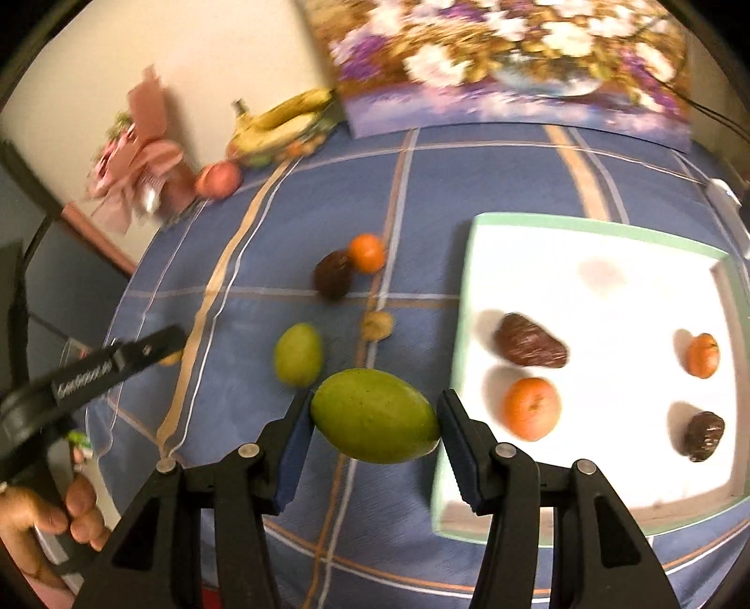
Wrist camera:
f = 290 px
Imagine someone sliding the orange at <365, 248> over to the white tray at <621, 314>. Right or left, in the image?
=> right
Is the measured width of the orange at <365, 248> below 2 inches? Reply YES or NO.
=> YES.
